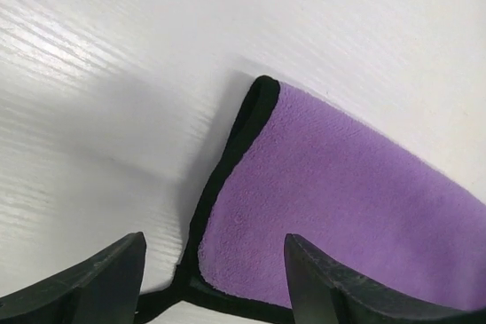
Operator: Along the line the hand is pointing, how far ahead of the fingertips does the purple towel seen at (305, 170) lie? Reply in plain English.
Robot: 0.070 m more.
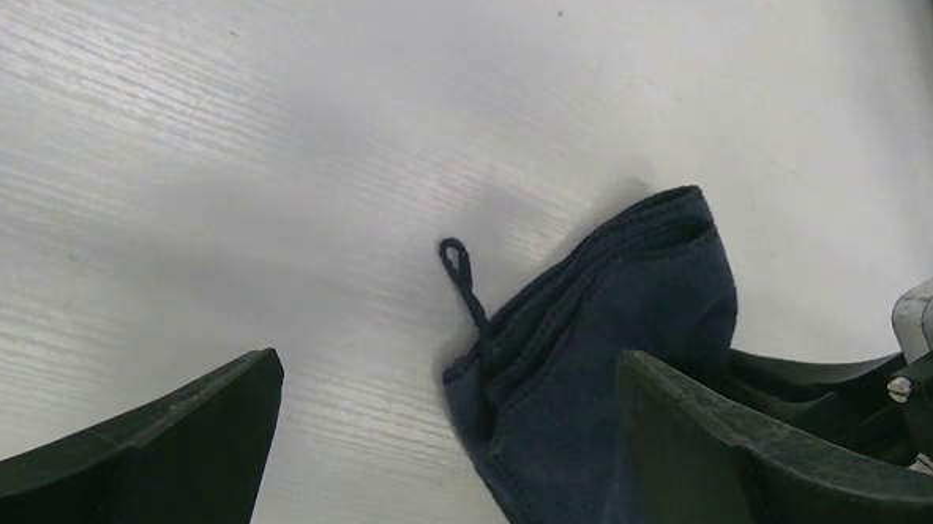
Operator: Along the line the hand is pointing, how far ahead of the fingertips does the cloth seen at (648, 283) lie? Reply in plain English.
Robot: 0.096 m more.
